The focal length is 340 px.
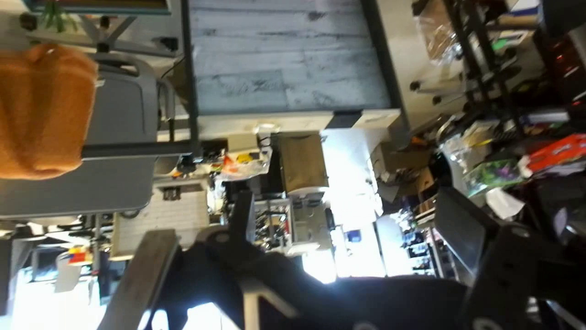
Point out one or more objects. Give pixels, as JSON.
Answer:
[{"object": "black rail", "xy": [137, 150]}]

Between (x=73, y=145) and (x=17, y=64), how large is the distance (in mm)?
133

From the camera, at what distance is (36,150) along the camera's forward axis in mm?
433

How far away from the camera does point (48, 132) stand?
1.434 feet

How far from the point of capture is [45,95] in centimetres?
44.4

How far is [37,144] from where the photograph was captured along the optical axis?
0.433 meters

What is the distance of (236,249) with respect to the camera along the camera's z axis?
0.101m

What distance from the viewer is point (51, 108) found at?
441mm

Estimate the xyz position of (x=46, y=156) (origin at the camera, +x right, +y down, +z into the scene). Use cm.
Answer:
(-32.2, -1.4, 43.7)

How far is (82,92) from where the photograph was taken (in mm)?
464

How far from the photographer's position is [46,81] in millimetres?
447

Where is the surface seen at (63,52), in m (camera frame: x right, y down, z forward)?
(-0.314, -0.155, 0.458)
